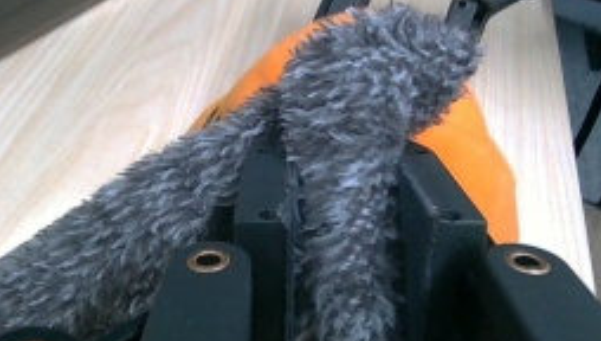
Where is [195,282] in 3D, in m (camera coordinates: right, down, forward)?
(-0.014, 0.015, 0.067)

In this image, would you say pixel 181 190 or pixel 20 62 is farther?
pixel 20 62

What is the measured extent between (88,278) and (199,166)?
0.096 feet

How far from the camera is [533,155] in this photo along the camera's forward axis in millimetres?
292

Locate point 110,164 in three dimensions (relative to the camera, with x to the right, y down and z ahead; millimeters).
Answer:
(-93, -3, 248)

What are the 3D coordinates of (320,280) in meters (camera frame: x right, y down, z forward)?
(0.003, 0.018, 0.085)

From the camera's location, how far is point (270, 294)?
0.08 meters

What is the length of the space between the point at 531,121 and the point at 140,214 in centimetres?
27.0

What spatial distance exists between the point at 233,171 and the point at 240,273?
38mm

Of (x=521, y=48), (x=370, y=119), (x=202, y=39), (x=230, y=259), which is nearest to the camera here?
(x=230, y=259)

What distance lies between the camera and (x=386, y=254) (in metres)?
0.09

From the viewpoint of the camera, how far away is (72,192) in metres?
0.24

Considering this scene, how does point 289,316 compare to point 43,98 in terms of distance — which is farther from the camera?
point 43,98

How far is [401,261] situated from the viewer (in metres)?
0.09

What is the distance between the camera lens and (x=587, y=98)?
1.30 m

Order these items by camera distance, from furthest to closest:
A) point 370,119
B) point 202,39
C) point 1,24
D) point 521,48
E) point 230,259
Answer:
point 521,48 > point 202,39 > point 1,24 > point 370,119 > point 230,259

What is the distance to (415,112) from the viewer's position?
0.363ft

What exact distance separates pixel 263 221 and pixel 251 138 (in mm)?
37

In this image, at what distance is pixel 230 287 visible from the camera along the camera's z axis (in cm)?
6.6

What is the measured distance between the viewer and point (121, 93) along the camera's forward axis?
10.73 inches

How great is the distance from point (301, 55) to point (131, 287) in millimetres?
60

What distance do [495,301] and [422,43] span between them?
0.209ft
